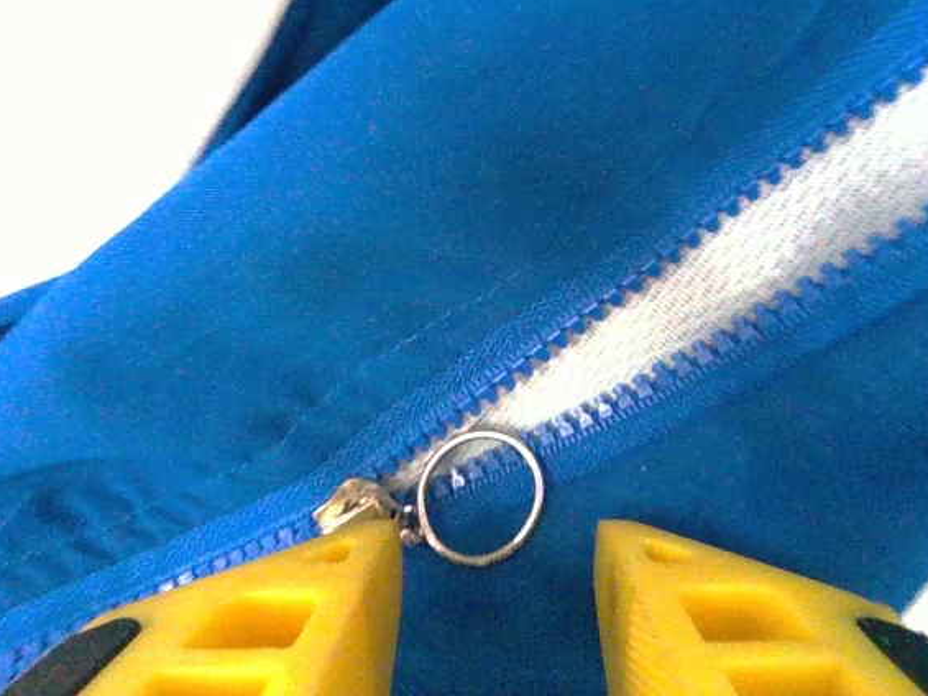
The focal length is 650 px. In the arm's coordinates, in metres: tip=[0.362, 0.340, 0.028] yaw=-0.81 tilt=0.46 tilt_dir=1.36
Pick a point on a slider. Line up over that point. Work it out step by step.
Slider: pixel (358, 506)
Going straight down, the gripper lands at: (505, 542)
Error right in the image: about -0.020 m
Error up in the image: about 0.007 m
Image right, in the arm's axes = (cos(yaw), sin(yaw)) = (cos(-0.81), sin(-0.81)) = (0.689, -0.724)
Image up, in the arm's axes = (-sin(yaw), cos(yaw)) = (0.724, 0.689)
Move = error right * image right + error up * image up = -0.020 * (0.689, -0.724) + 0.007 * (0.724, 0.689) = (-0.009, 0.019) m
Goal = tip + move = (0.362, 0.340) + (-0.009, 0.019) = (0.353, 0.359) m
Length of the move = sqrt((-0.009)^2 + 0.019^2) = 0.021 m
Lined up to begin with (within 0.02 m)? 0.021 >= 0.02, so no
